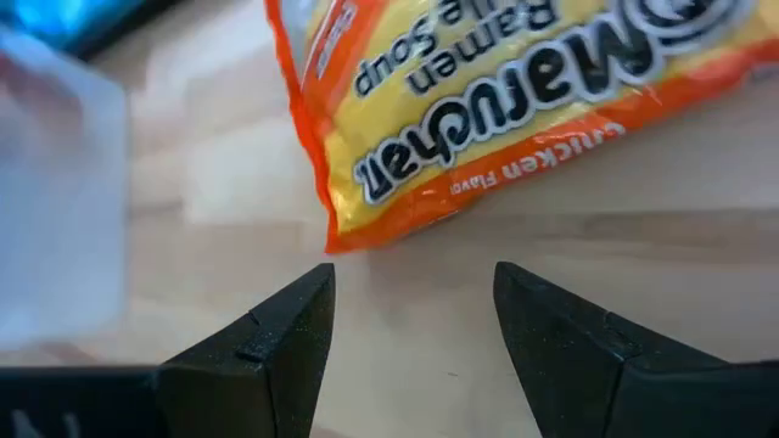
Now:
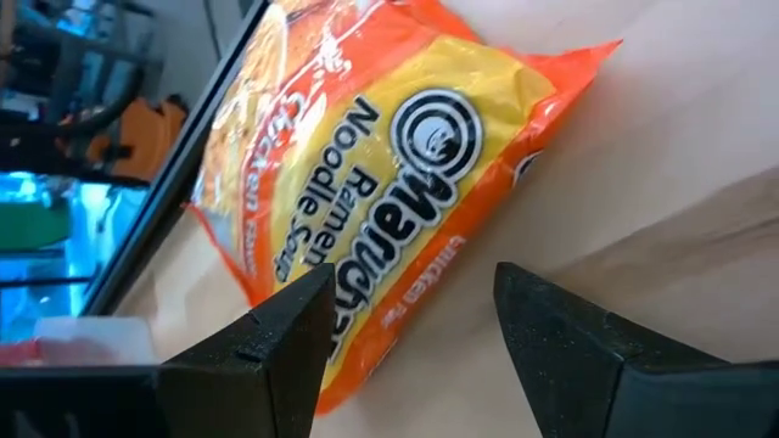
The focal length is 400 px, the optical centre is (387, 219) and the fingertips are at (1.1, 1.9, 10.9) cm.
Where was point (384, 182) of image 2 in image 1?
[567, 22]
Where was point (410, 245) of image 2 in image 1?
[550, 112]
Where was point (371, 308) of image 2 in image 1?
[450, 167]
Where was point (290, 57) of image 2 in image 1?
out of view
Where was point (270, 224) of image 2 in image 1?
[381, 17]
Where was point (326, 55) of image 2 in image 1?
out of view
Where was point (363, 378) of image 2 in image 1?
[390, 237]
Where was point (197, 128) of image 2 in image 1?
out of view
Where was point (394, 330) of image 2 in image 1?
[466, 199]
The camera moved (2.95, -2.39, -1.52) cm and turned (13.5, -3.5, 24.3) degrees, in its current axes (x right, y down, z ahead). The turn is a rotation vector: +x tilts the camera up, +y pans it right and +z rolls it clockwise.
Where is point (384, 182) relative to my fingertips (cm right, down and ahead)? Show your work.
Match in image 1: (567, 22)
Lens distortion: small
Without the rotation = (567, 22) rotated by (-13.5, 3.5, -24.3) degrees = (505, 68)
Disparity in x = 505 − 384 = 121 px
Pixels from centre = 505 − 387 = 118 px
Depth = (focal length × move right − pixels from centre × move ahead) / disparity = (400 × 2.95 − 118 × (-1.52)) / 121 = (1180 − (-179.36)) / 121 = 1359.36 / 121 = 11.2 cm
Right of the camera = (x − centre x) × depth / focal length = (384 − 387) × 11.2 / 400 = -0.1 cm
Down from the camera = (y − centre y) × depth / focal length = (182 − 219) × 11.2 / 400 = -1.0 cm
Offset = (right, down, depth) − fingertips = (-0.1, -1.0, 11.2) − (1.1, 1.9, 10.9) = (-1.2, -2.9, 0.3) cm
Between the fingers? no
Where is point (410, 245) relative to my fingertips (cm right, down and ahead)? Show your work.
Match in image 1: (550, 112)
Lens distortion: small
Without the rotation = (550, 112) rotated by (-13.5, 3.5, -24.3) degrees = (531, 145)
Disparity in x = 531 − 410 = 121 px
Pixels from centre = 531 − 387 = 144 px
Depth = (focal length × move right − pixels from centre × move ahead) / disparity = (400 × 2.95 − 144 × (-1.52)) / 121 = (1180 − (-218.88)) / 121 = 1398.88 / 121 = 11.6 cm
Right of the camera = (x − centre x) × depth / focal length = (410 − 387) × 11.6 / 400 = 0.7 cm
Down from the camera = (y − centre y) × depth / focal length = (245 − 219) × 11.6 / 400 = 0.8 cm
Offset = (right, down, depth) − fingertips = (0.7, 0.8, 11.6) − (1.1, 1.9, 10.9) = (-0.4, -1.1, 0.7) cm
Between the fingers? maybe
